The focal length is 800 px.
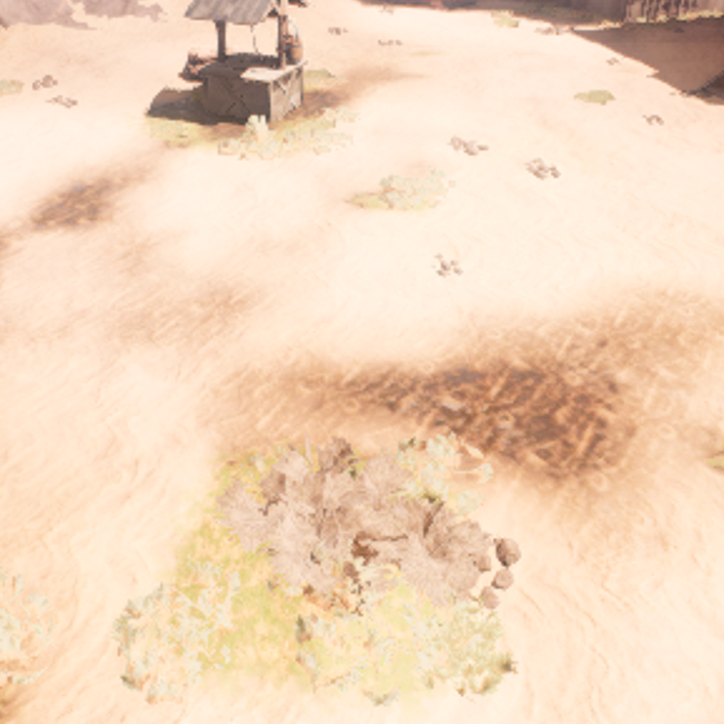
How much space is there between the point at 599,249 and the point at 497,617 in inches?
232

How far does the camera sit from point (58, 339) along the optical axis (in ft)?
27.4

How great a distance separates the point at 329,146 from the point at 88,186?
3.90 m

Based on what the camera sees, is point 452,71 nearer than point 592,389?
No

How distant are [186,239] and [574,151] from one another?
6450 millimetres

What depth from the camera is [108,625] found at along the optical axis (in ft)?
18.4

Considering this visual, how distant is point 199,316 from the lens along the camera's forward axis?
877 cm

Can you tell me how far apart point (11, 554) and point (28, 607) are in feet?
1.82

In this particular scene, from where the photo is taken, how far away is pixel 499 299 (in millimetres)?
9138

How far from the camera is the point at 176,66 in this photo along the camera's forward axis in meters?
17.0

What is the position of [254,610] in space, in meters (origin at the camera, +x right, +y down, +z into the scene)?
(-0.78, 1.71, 5.72)

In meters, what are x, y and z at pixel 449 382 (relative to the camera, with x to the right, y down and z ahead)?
(0.81, 0.17, 7.86)

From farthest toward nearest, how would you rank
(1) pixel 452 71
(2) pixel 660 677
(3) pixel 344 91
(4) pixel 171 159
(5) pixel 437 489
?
1. (1) pixel 452 71
2. (3) pixel 344 91
3. (4) pixel 171 159
4. (5) pixel 437 489
5. (2) pixel 660 677

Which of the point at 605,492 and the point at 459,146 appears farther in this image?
the point at 459,146

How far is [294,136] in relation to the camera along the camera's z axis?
13.2m

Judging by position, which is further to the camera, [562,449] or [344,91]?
[344,91]

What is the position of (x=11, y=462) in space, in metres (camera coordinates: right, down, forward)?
(-3.07, 0.85, 6.84)

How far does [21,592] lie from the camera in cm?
566

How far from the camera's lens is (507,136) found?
13328 mm

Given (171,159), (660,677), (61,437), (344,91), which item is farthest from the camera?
(344,91)

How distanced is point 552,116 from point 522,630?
10.7 m

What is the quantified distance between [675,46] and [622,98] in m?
4.55

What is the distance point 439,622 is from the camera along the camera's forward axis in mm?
5700
